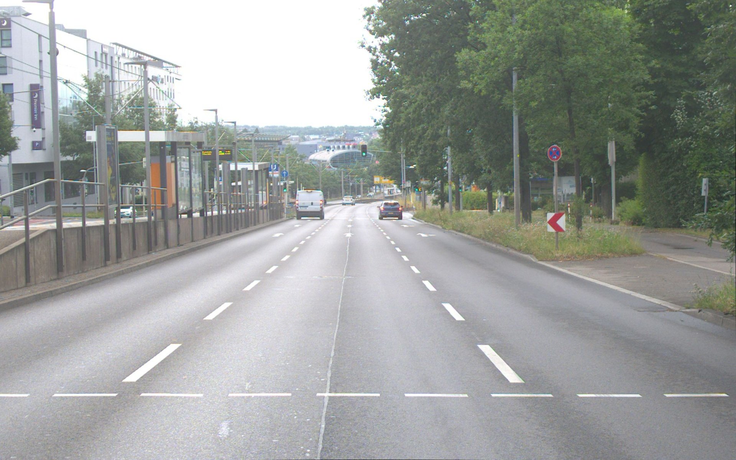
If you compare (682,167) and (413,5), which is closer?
(413,5)

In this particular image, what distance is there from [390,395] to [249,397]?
3.78ft

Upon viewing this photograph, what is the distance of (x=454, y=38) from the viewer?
1846 inches

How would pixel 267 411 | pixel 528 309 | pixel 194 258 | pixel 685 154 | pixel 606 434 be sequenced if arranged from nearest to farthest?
pixel 606 434 < pixel 267 411 < pixel 528 309 < pixel 194 258 < pixel 685 154

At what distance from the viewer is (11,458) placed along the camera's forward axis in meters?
7.98

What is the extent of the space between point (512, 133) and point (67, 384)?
123ft

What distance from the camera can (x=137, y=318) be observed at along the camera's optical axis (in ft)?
56.9

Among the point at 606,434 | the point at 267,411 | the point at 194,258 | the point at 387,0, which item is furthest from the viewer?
the point at 387,0

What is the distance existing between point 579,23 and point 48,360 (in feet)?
91.7

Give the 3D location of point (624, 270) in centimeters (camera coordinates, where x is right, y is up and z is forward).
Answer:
(577, -99, 2922)

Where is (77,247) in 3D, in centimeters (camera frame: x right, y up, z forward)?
(-553, -43, 2526)

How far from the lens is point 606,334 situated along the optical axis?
1566cm

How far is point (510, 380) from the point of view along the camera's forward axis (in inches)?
459

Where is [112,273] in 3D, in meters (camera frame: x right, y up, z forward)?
(-5.08, -0.96, 26.40)

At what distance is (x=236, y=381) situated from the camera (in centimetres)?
1159

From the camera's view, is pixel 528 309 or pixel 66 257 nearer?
pixel 528 309

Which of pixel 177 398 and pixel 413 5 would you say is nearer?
pixel 177 398

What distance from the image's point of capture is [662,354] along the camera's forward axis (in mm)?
13672

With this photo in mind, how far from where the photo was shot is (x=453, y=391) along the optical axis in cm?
1097

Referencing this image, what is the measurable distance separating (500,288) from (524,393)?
13.0 metres

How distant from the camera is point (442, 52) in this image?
153ft

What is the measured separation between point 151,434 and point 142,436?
0.50 ft

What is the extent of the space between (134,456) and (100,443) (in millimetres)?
463
